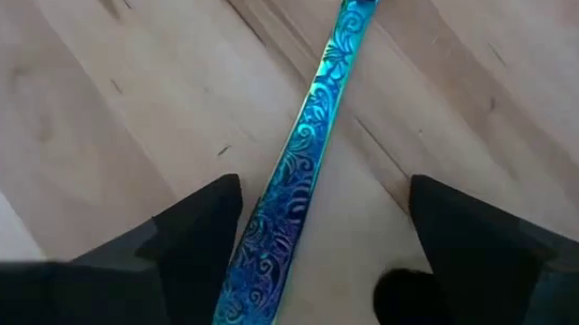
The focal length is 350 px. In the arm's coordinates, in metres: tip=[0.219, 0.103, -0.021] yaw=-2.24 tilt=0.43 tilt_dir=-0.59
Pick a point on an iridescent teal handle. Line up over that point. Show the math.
Iridescent teal handle: at (296, 164)
Spot straight below the gripper: (329, 189)
Error right in the image ≈ -0.010 m
Error up in the image ≈ 0.008 m
Image right, in the arm's axes = (cos(yaw), sin(yaw)) = (cos(-2.24), sin(-2.24)) = (-0.620, -0.784)
Image up, in the arm's axes = (-sin(yaw), cos(yaw)) = (0.784, -0.620)
Move = error right · image right + error up · image up = -0.010 · (-0.620, -0.784) + 0.008 · (0.784, -0.620) = (0.012, 0.003) m
Target = tip + move = (0.219, 0.103) + (0.012, 0.003) = (0.231, 0.106) m
Distance to move = √(0.012² + 0.003²) = 0.012 m
Lined up before moving (within 0.02 m)? 0.012 < 0.02, so yes
